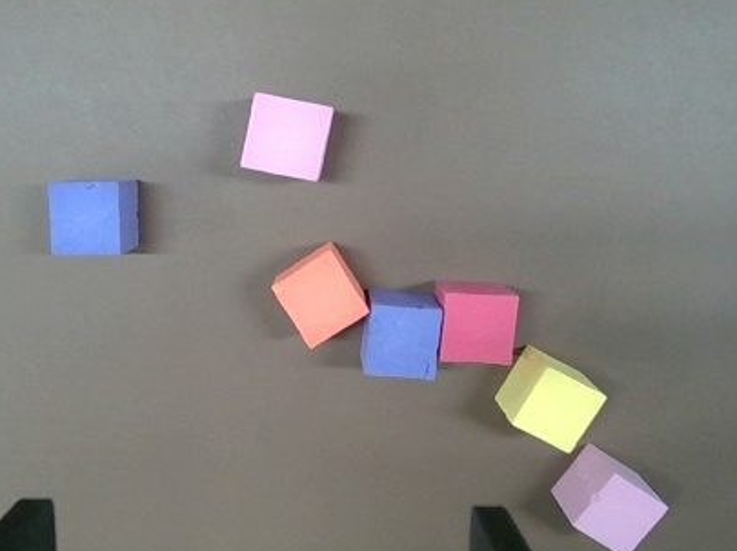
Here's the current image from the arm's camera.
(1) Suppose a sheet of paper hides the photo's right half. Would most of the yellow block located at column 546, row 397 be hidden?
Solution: yes
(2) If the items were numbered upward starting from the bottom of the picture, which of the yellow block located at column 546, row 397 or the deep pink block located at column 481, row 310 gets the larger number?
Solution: the deep pink block
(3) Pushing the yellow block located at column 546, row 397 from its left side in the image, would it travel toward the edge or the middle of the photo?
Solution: the edge
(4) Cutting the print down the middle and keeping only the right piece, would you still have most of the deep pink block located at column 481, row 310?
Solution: yes
